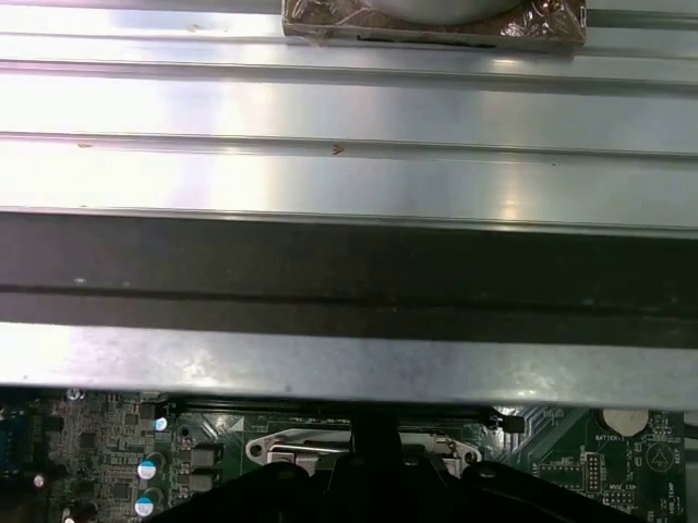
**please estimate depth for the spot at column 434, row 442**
18.8 cm

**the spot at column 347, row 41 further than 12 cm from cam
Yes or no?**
Yes

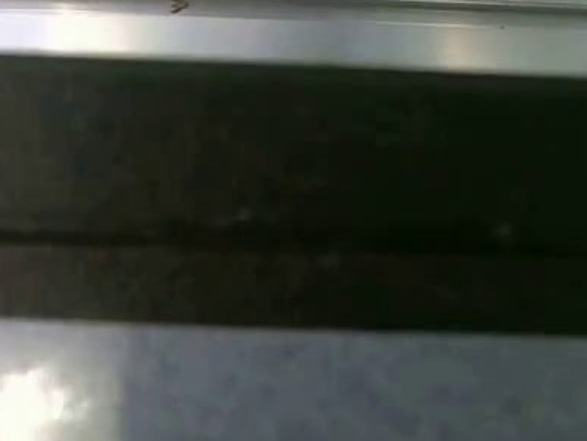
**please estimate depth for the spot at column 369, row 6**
21.0 cm

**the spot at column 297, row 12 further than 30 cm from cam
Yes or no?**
No

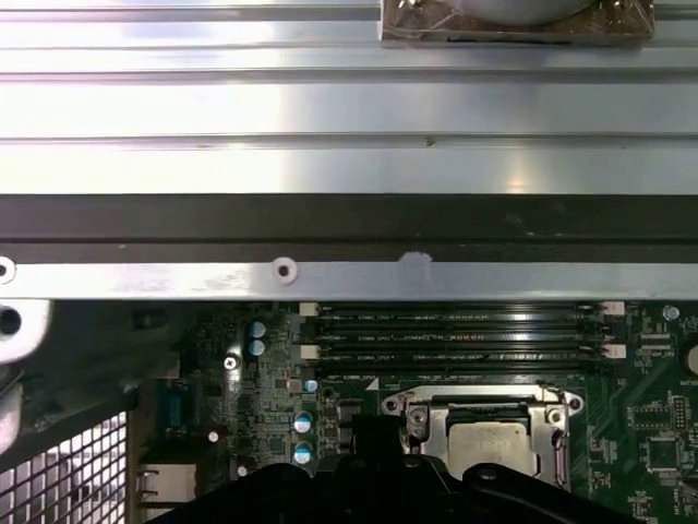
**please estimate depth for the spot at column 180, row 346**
20.2 cm

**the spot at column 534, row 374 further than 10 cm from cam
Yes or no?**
Yes

